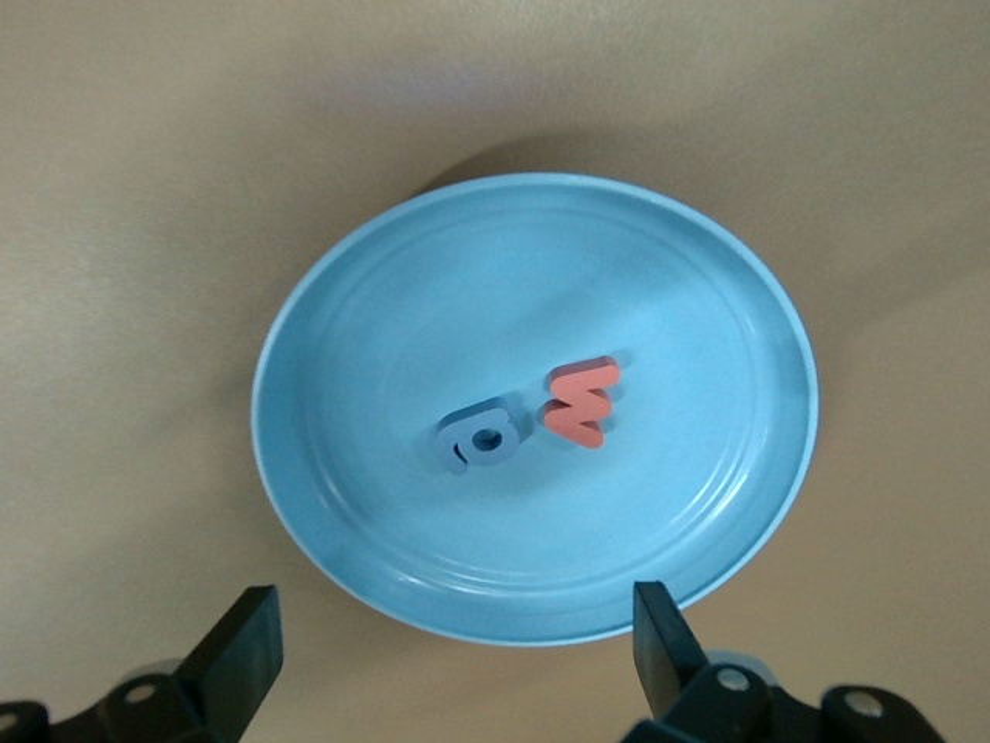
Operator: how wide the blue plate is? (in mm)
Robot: 191
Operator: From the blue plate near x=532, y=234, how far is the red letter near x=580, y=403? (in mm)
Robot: 64
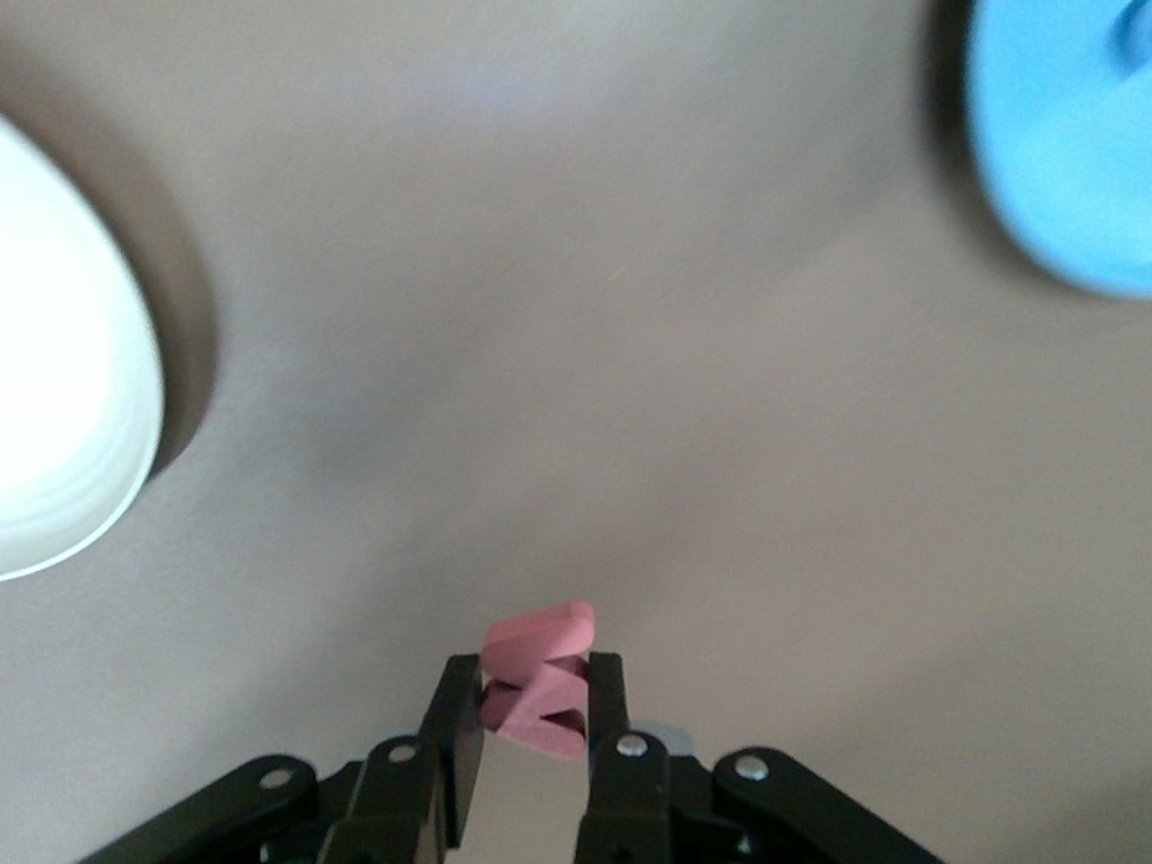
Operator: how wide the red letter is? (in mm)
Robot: 22
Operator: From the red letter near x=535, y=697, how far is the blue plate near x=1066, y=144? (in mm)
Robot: 268
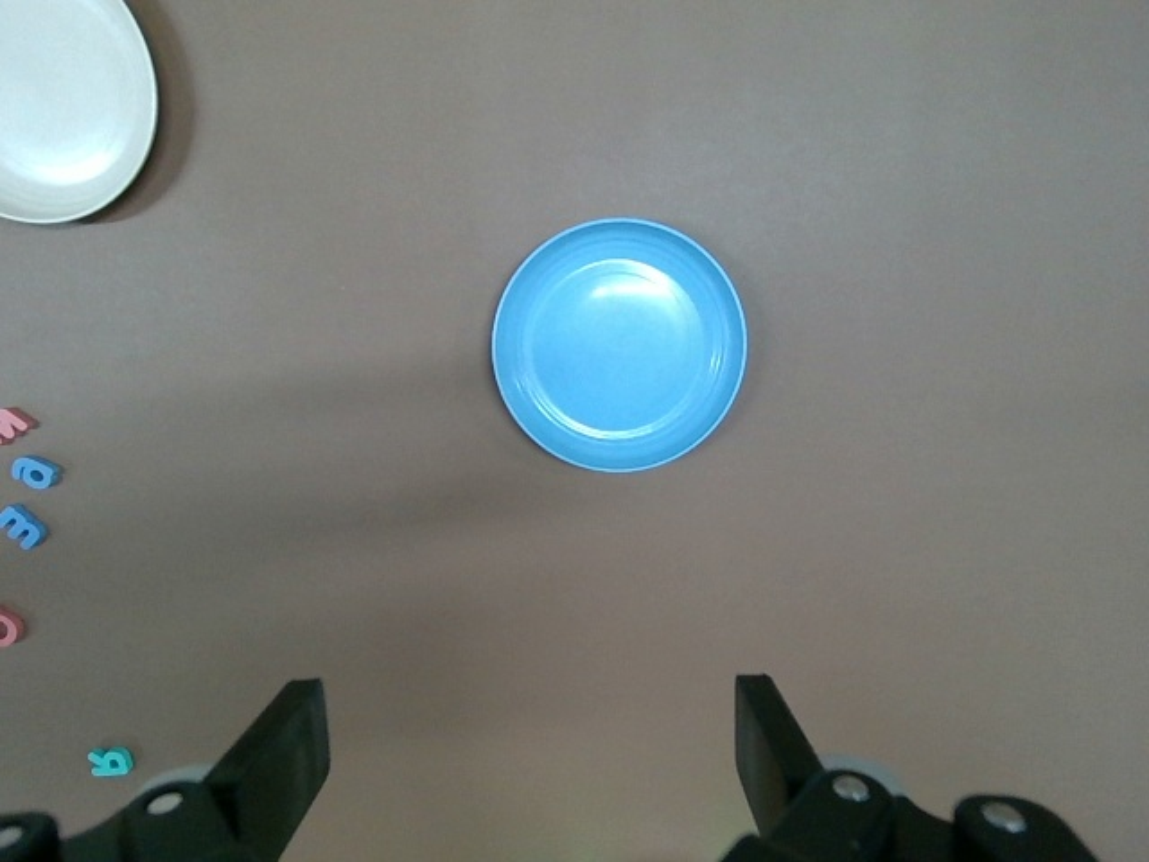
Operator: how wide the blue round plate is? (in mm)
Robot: 200
